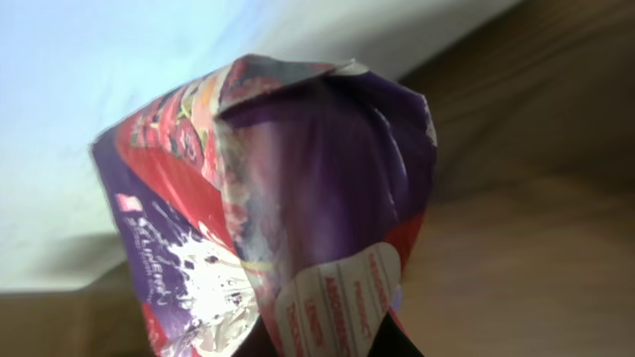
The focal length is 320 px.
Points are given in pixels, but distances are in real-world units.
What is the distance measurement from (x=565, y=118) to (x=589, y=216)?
6.4cm

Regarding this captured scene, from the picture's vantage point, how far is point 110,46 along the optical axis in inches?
8.31

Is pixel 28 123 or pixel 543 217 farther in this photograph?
pixel 28 123

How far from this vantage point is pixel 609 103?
19.3 cm

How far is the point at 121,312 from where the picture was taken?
564 millimetres

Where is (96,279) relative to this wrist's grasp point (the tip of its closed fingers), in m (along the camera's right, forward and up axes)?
(-0.470, 0.593, -0.185)

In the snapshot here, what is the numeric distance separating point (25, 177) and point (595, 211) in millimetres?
490

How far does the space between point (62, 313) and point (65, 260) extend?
0.932 ft

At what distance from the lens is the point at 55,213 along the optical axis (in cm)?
41.7

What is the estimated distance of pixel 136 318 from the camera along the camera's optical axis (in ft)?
1.714

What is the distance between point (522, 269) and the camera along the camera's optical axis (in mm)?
203

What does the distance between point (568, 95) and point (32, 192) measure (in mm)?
516

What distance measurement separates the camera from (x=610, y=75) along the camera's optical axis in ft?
0.641

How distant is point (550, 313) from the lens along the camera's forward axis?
18.9 centimetres

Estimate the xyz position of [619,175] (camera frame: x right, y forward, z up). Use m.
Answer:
(0.175, 0.183, 0.001)

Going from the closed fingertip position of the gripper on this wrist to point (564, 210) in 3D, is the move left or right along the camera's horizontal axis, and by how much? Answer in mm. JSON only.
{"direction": "right", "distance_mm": 154}

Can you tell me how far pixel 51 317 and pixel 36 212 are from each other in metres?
0.492

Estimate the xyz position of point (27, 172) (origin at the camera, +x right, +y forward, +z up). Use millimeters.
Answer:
(-294, 326, 5)

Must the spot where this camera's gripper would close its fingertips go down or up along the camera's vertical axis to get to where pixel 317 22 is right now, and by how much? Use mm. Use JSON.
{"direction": "up", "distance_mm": 145}

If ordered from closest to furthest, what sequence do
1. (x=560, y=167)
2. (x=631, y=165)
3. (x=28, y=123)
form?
(x=631, y=165) → (x=560, y=167) → (x=28, y=123)

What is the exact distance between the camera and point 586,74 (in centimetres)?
20.4

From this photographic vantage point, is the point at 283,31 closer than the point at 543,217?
No

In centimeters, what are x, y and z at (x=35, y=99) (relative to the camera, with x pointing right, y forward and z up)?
(-21.2, 24.2, 5.9)

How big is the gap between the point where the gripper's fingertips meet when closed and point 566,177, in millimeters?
192

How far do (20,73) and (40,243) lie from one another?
1.275ft

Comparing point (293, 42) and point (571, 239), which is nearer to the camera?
point (571, 239)

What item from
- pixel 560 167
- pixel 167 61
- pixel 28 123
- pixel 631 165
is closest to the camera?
pixel 631 165
